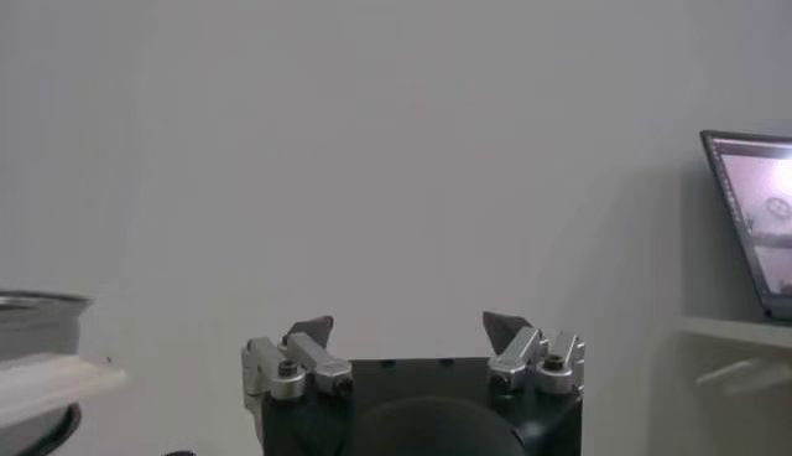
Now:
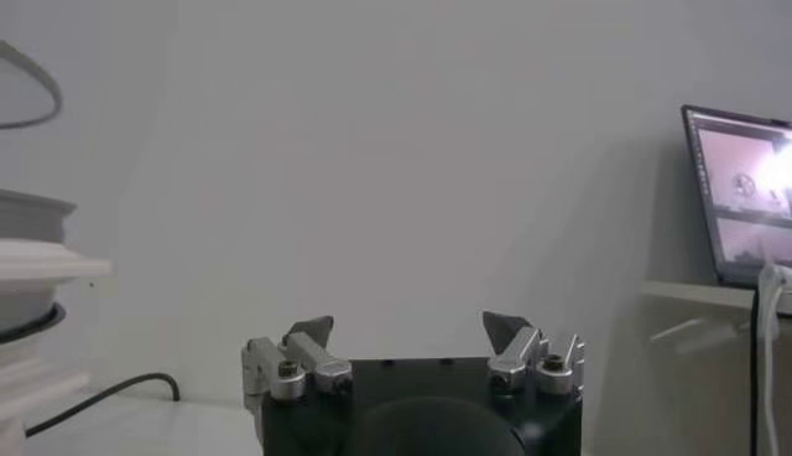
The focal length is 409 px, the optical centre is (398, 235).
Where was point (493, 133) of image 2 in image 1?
[507, 174]
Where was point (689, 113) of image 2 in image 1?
[710, 138]
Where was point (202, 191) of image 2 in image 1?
[217, 254]
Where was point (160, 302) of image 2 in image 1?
[178, 371]
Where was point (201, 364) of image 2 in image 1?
[222, 434]
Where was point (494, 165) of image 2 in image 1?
[511, 206]
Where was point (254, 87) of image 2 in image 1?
[265, 147]
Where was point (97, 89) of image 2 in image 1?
[112, 161]
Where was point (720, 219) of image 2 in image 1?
[758, 248]
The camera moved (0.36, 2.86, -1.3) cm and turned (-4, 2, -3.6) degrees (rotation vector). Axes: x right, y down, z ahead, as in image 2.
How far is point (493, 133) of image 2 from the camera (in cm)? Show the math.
Same point in image 1: (507, 174)
Lens distortion: small
Corrected for the turn = (507, 174) rotated by (4, -2, 3.6) degrees = (498, 152)
Parallax in y = 152 − 133 = 19 px
Pixels from centre = 152 − 235 = -83 px
Depth = (focal length × move down − pixels from centre × move ahead) ÷ parallax = (409 × 2.86 − (-83) × (-1.3)) ÷ 19 = (1169.74 − 107.9) ÷ 19 = 1061.84 ÷ 19 = 55.9 cm
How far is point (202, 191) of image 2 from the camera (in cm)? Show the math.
Same point in image 1: (217, 254)
Lens distortion: small
Corrected for the turn = (217, 254) rotated by (4, -2, 3.6) degrees = (200, 213)
Parallax in y = 213 − 191 = 22 px
Pixels from centre = 213 − 235 = -22 px
Depth = (focal length × move down − pixels from centre × move ahead) ÷ parallax = (409 × 2.86 − (-22) × (-1.3)) ÷ 22 = (1169.74 − 28.6) ÷ 22 = 1141.14 ÷ 22 = 51.9 cm
